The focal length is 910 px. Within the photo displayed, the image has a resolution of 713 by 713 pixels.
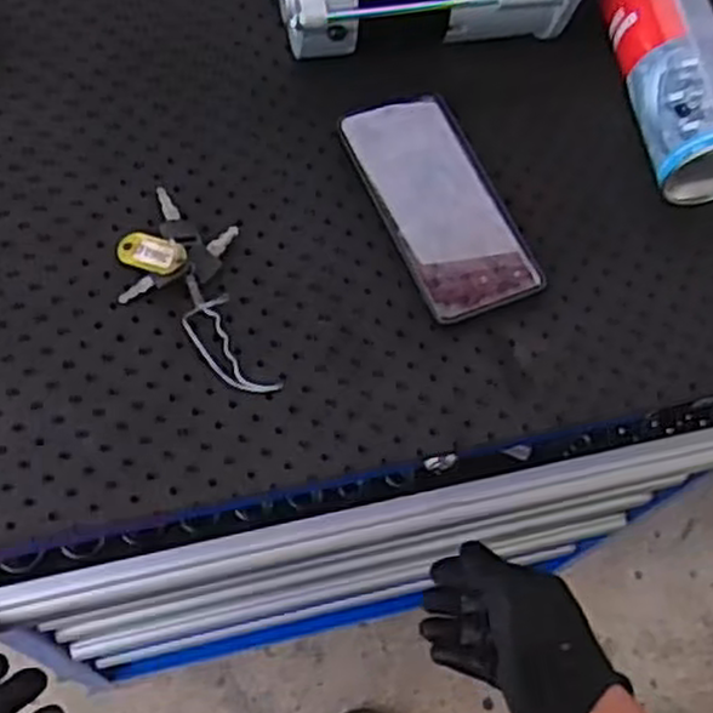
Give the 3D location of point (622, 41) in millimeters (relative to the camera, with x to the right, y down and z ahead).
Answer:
(184, -218, 654)

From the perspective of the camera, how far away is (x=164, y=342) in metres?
0.555

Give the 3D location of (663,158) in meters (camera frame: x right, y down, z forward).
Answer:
(0.199, -0.128, 0.608)

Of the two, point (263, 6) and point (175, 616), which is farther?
point (175, 616)

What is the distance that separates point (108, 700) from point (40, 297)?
0.970 metres

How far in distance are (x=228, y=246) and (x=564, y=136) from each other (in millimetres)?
249

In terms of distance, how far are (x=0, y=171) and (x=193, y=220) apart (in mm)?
128

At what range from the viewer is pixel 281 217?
1.997 feet

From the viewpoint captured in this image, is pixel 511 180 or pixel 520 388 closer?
pixel 520 388

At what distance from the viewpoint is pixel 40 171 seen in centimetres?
59.1

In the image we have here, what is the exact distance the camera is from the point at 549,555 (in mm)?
1154

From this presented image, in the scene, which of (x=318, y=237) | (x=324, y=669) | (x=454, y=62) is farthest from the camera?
(x=324, y=669)

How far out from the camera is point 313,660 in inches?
55.72

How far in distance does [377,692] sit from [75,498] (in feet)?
3.392

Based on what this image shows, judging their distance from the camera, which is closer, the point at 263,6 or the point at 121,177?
the point at 121,177

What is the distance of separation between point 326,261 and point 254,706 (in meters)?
0.990

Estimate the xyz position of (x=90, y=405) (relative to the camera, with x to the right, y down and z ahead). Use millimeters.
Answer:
(-157, 29, 531)

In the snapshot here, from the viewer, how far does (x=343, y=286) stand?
1.934 feet

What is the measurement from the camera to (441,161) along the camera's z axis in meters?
0.621

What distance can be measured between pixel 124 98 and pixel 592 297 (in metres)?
0.345

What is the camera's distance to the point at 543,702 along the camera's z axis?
1.788ft

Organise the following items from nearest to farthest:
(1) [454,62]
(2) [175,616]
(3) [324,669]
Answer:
1. (1) [454,62]
2. (2) [175,616]
3. (3) [324,669]

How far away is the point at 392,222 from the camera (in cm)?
59.6
